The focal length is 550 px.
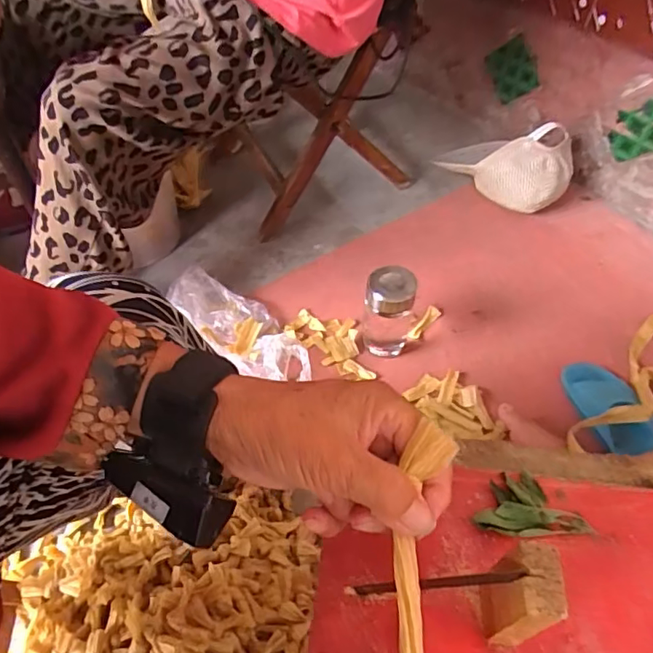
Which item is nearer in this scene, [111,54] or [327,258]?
[111,54]

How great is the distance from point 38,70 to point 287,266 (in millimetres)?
533

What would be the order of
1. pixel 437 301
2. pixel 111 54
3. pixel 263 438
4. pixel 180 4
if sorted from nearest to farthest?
pixel 263 438 < pixel 111 54 < pixel 180 4 < pixel 437 301

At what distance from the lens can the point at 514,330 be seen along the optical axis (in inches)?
38.74

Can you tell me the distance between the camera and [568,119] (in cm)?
116.0

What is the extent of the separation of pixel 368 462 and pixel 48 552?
25.61 inches

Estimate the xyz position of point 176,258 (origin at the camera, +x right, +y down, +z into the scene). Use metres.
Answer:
(-0.307, -0.131, 1.093)

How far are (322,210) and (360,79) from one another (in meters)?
0.261

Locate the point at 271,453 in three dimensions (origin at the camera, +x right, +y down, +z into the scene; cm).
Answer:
(-2.7, 6.0, 24.7)

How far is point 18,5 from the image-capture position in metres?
0.851

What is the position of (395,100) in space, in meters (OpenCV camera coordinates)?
(0.154, -0.529, 1.384)

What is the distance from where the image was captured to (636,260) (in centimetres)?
107.9

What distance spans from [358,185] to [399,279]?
44.4 cm

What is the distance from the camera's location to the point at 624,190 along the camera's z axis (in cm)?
116.5

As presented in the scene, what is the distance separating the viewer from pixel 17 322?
0.267 metres

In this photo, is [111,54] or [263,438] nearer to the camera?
[263,438]

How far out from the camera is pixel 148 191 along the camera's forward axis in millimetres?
807

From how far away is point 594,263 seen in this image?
1.075 m

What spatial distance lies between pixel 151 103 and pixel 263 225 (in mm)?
447

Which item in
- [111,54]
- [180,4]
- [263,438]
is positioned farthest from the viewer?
[180,4]

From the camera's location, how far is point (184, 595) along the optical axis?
1.784ft

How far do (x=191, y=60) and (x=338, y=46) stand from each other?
0.224 meters

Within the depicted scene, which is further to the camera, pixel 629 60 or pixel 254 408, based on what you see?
pixel 629 60
